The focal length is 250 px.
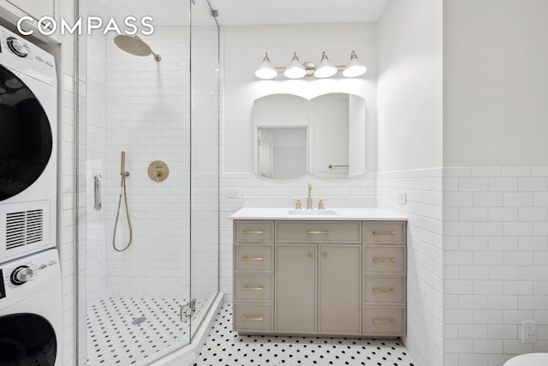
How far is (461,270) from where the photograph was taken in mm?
1439

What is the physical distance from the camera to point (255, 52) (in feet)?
8.13

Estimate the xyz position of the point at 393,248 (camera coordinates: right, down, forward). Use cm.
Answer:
(87, 47, 184)

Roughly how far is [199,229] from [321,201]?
1119 millimetres

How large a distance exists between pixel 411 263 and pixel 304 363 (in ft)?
3.26

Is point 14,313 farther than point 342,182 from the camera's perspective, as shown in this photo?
No

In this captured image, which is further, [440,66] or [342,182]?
[342,182]

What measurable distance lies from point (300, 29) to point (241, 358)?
2.82 m

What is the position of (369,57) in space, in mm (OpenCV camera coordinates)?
(915, -1207, 2428)

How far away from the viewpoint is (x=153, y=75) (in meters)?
1.65

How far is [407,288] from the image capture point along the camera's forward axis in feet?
5.99

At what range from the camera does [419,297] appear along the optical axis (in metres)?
1.66

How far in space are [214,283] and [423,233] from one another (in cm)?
179

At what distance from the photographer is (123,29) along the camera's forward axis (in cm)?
151

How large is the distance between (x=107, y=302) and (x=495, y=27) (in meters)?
2.65

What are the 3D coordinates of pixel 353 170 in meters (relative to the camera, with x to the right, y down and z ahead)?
(0.76, -0.12, 2.44)

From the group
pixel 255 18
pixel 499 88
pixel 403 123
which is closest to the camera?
pixel 499 88

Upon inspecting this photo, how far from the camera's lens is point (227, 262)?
97.4 inches

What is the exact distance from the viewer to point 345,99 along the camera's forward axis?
96.3 inches

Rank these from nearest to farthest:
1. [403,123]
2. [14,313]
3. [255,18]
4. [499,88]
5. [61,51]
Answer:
[14,313]
[61,51]
[499,88]
[403,123]
[255,18]

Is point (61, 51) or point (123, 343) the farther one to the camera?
point (123, 343)

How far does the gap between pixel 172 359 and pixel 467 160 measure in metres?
2.12

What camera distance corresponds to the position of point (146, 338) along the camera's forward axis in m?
1.55
